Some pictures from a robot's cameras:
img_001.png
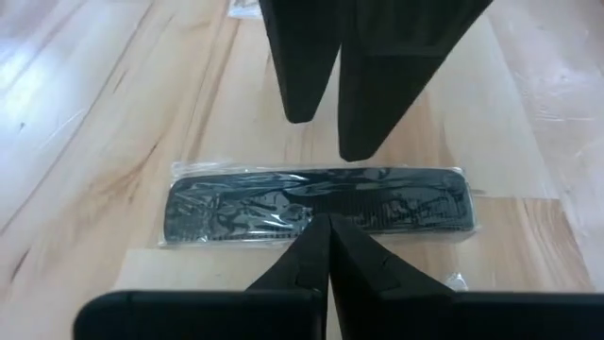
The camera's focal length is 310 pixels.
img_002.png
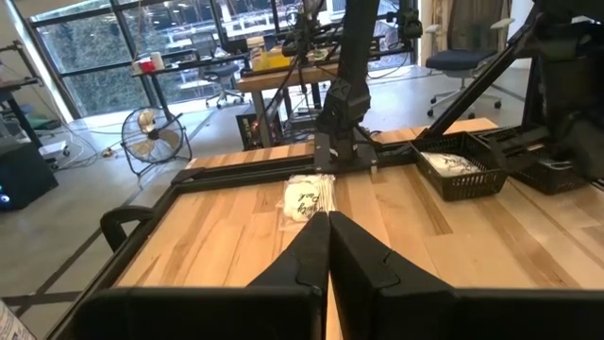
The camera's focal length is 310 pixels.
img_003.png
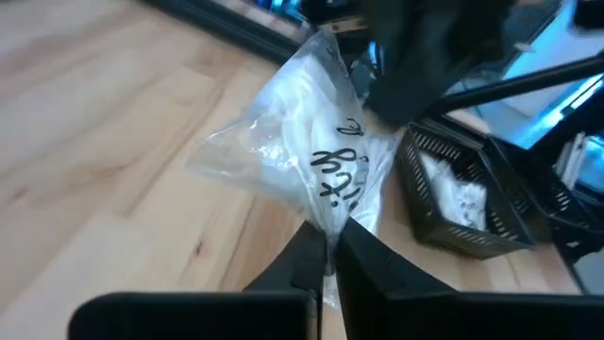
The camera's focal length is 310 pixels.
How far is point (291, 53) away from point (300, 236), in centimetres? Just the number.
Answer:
43.1
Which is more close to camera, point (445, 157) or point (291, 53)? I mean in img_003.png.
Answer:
point (445, 157)
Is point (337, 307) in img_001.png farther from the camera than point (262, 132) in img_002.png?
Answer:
Nope.
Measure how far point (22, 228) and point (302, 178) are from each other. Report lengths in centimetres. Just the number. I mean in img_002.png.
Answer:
299.4
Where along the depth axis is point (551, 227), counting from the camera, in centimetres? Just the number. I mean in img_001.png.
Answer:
11.8
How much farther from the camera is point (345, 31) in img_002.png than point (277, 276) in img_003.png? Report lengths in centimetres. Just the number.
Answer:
42.3
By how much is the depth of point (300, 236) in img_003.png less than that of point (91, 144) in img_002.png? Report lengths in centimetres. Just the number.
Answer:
379.0
